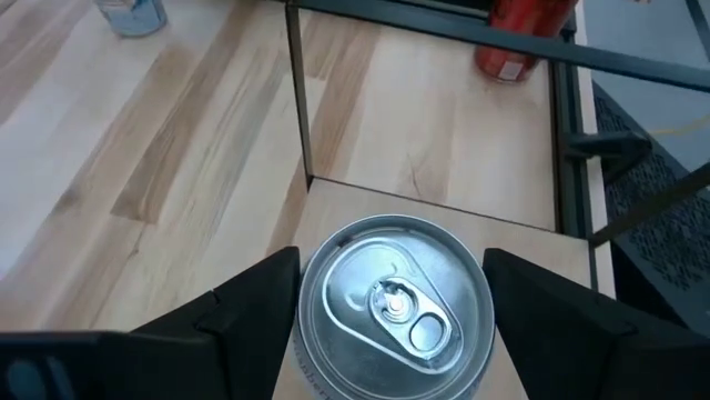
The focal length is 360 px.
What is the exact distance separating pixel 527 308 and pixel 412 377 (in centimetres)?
3.6

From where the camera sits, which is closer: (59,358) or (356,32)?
(59,358)

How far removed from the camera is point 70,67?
31.8 centimetres

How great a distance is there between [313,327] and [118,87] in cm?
32.2

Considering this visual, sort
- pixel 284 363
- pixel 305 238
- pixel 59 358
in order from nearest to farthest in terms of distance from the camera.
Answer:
pixel 59 358 < pixel 284 363 < pixel 305 238

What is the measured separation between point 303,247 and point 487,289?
0.136 meters

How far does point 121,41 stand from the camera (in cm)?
33.4

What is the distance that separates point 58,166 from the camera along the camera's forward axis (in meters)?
0.279

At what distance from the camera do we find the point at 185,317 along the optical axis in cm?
6.4

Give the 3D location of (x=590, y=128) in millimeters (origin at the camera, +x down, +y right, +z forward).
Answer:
(-63, 199, 307)

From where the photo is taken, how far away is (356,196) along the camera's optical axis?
234mm

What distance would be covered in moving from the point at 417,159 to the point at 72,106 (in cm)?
29.6

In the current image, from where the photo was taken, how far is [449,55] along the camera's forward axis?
35.4cm

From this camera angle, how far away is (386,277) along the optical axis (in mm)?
106

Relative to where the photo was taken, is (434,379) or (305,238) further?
(305,238)

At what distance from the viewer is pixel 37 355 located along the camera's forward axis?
33 mm

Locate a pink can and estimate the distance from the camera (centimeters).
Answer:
(391,309), 10.2 centimeters

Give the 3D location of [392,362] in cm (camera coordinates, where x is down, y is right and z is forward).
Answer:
(4.3, 0.9, 9.7)
